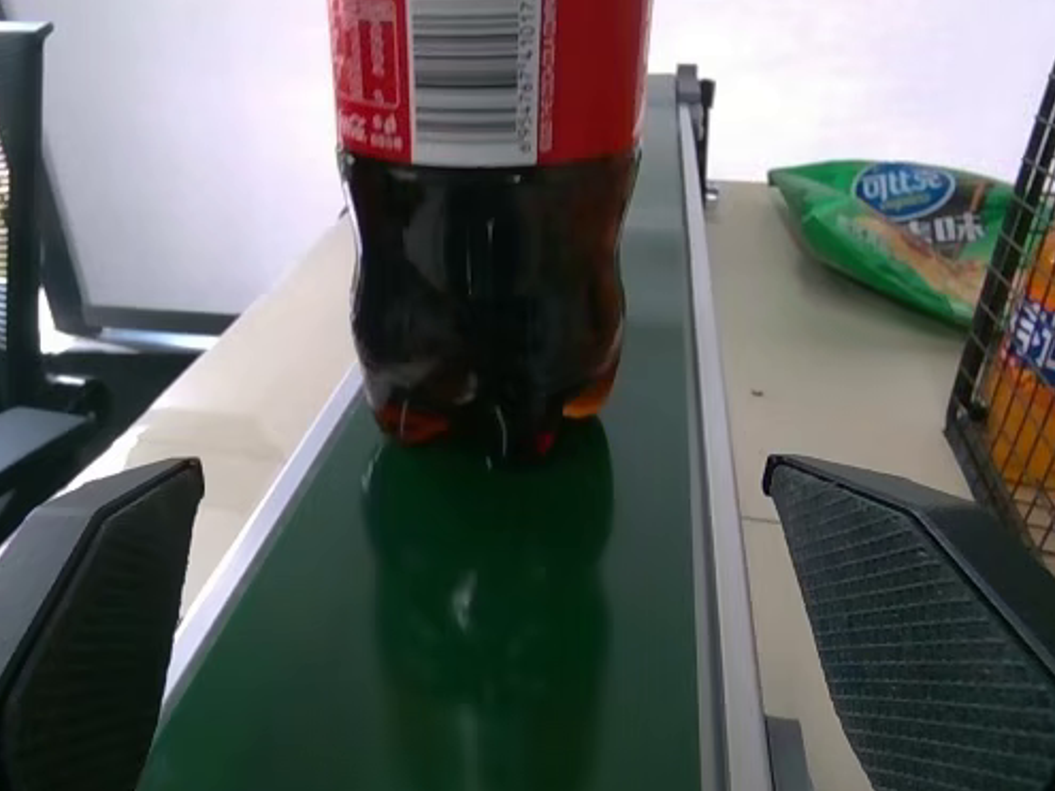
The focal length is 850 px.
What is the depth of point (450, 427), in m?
0.18
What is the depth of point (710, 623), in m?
0.14
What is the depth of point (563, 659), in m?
0.13
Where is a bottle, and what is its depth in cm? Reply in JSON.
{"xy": [487, 3], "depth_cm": 12.8}
